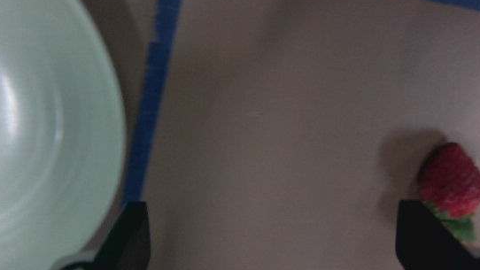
left-right and up-down from the gripper's centerline to the plate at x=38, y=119 ... left 9.8 cm and up 3.2 cm
the plate axial distance ahead of gripper ... 2.1 cm
